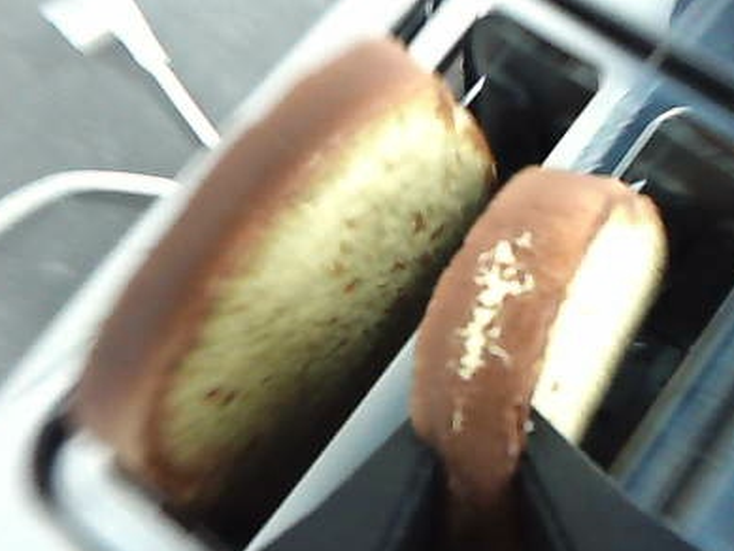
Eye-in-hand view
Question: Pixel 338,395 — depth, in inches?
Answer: 8.5 in

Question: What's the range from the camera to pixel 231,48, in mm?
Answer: 460 mm

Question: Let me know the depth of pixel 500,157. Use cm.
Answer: 24.2 cm

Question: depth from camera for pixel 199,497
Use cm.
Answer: 20.0 cm

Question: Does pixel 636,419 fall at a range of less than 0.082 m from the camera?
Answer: no

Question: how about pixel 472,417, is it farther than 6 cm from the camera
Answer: yes

